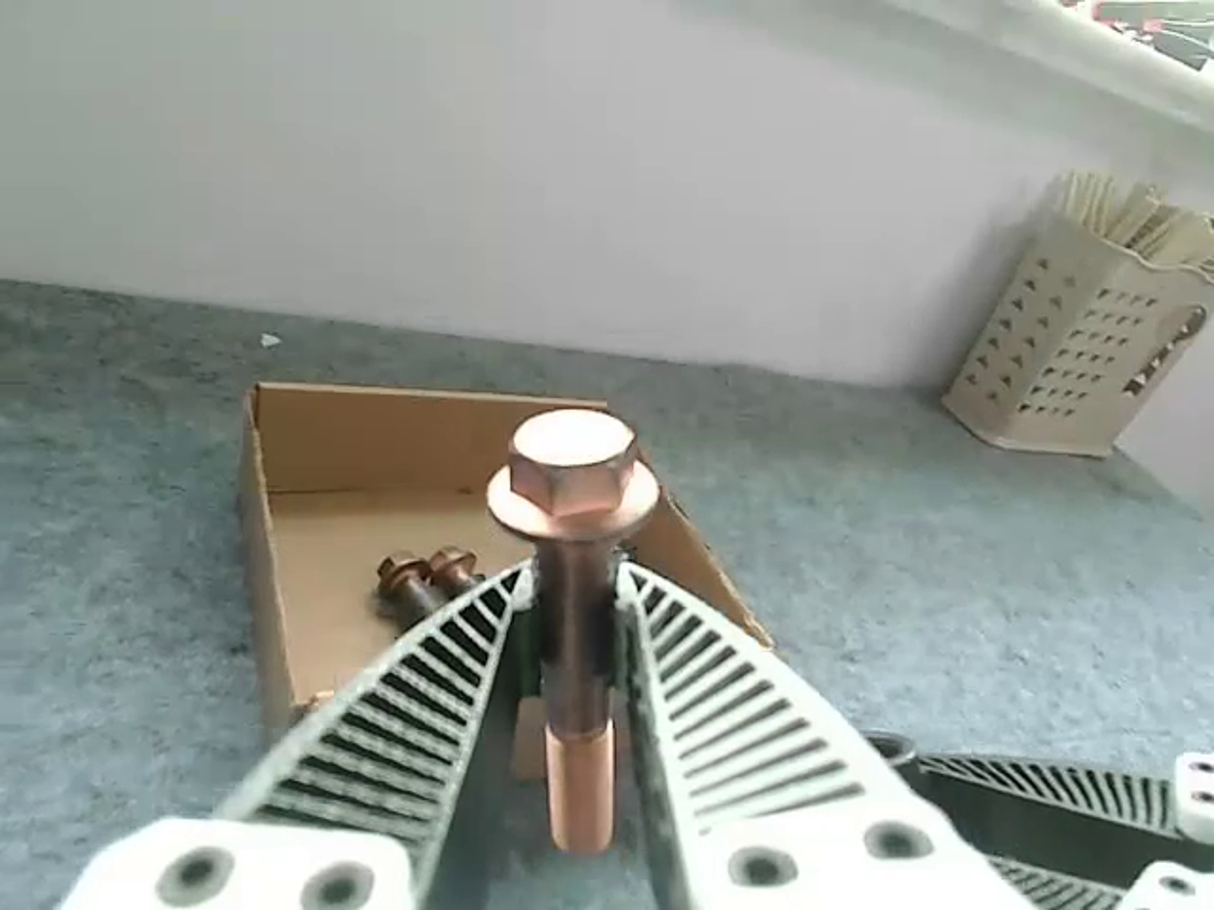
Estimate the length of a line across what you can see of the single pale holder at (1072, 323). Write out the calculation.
Real size ≈ 15.3 cm
Opposite edges: (1024, 447), (1133, 255)
Size in the image = √((1133 − 1024)² + (447 − 255)²) = 221 px
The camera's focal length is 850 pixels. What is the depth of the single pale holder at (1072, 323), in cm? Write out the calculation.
Distance from the camera = focal length × real size / size in the image = 850 × 15.3 / 221 = 58.8 cm
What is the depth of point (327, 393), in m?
0.325
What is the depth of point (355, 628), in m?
0.301
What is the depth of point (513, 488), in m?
0.112
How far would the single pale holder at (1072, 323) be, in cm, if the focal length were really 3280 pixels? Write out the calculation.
Distance from the camera = focal length × real size / size in the image = 3280 × 15.3 / 221 = 227.1 cm
